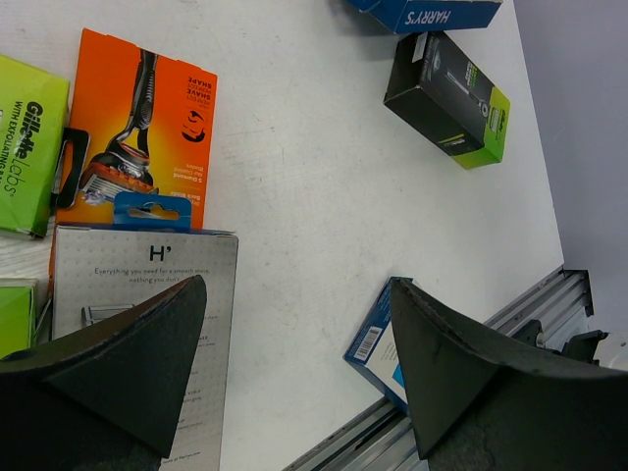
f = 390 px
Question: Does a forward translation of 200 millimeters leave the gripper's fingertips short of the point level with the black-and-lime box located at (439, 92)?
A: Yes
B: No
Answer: A

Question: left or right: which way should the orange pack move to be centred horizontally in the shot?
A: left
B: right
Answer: B

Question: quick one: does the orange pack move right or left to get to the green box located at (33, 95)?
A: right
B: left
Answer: B

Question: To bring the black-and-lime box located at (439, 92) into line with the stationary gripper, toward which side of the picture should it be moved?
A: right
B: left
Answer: B

